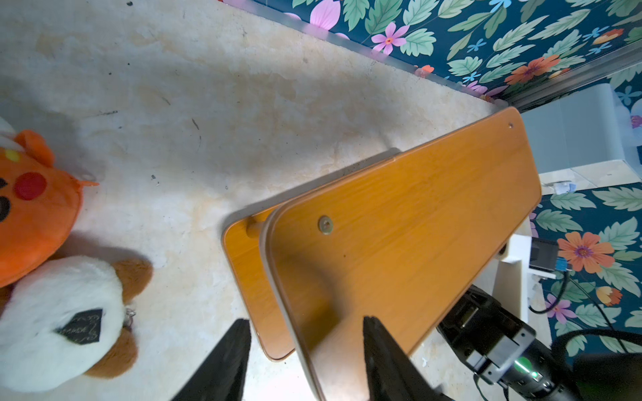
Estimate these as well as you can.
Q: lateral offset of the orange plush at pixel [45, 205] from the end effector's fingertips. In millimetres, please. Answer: Approximately 159 mm left.
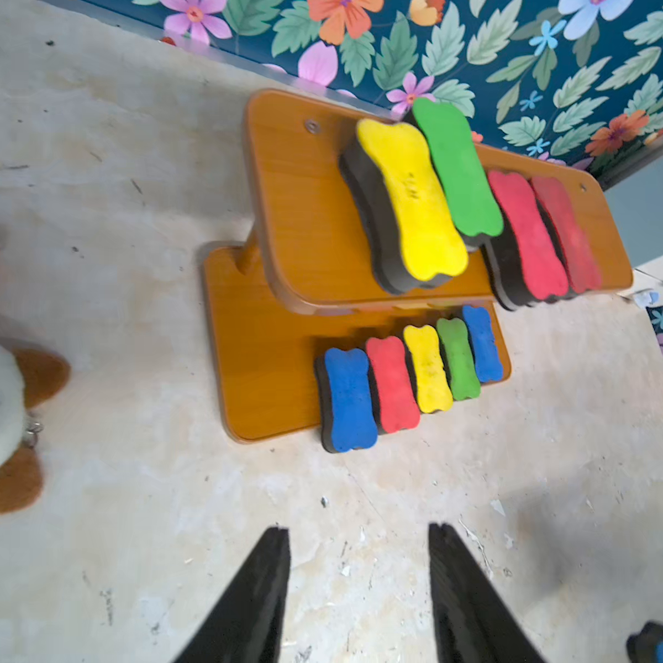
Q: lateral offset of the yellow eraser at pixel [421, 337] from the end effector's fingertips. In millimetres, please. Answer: Approximately 48 mm right.
